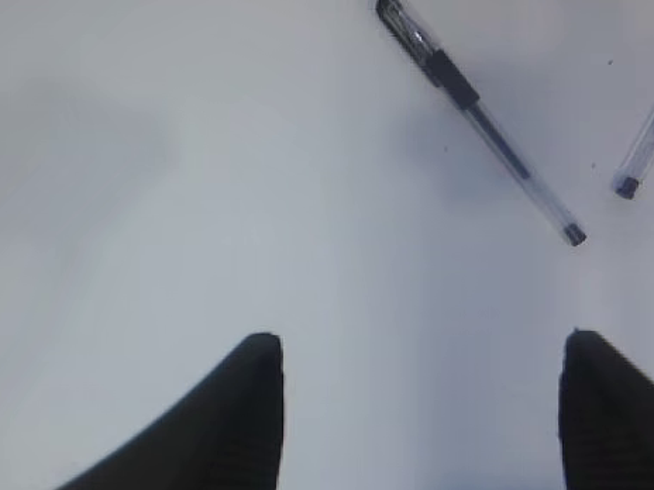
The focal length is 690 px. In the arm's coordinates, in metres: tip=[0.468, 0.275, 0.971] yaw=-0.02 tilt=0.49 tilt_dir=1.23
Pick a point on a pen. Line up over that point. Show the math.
Pen: at (402, 24)
Going straight down, the gripper lands at: (345, 307)
Gap right in the image ≈ 0.024 m
Gap up in the image ≈ 0.132 m
Image right, in the arm's axes = (cos(yaw), sin(yaw)) = (cos(-0.02), sin(-0.02)) = (1.000, -0.020)
Image up, in the arm's axes = (-sin(yaw), cos(yaw)) = (0.020, 1.000)
Move = gap right × image right + gap up × image up = 0.024 × (1.000, -0.020) + 0.132 × (0.020, 1.000) = (0.027, 0.132) m
New position = tip + move = (0.468, 0.275) + (0.027, 0.132) = (0.495, 0.407) m
Length of the move = √(0.027² + 0.132²) = 0.135 m
Lined up already (within 0.02 m)? 0.135 ≥ 0.02, so no
